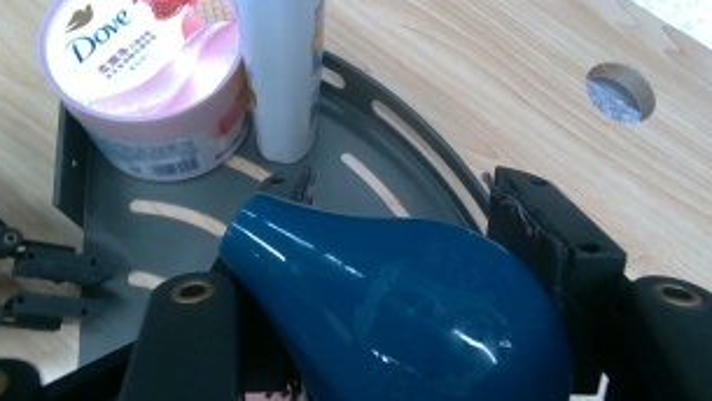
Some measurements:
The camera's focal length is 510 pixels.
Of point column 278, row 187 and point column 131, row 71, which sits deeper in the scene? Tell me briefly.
Point column 131, row 71 is further.

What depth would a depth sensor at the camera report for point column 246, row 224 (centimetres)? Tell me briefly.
Roughly 8.6 centimetres.

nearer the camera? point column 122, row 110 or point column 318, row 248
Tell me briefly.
Going with point column 318, row 248.

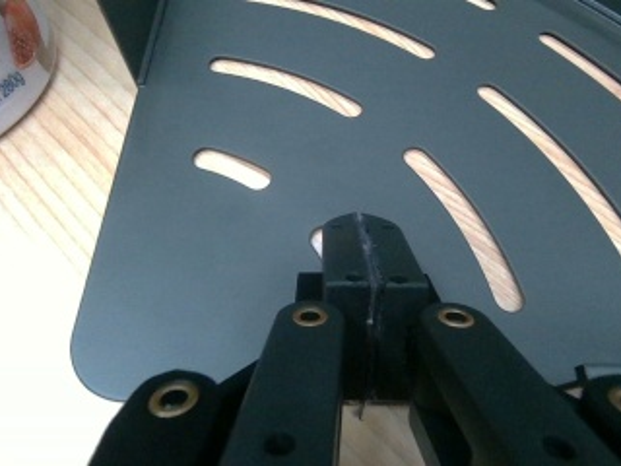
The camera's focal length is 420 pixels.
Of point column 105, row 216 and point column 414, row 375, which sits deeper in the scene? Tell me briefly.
Point column 105, row 216 is further.

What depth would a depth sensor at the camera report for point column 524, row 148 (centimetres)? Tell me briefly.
Roughly 13.4 centimetres.

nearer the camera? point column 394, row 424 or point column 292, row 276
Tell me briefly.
Going with point column 394, row 424.

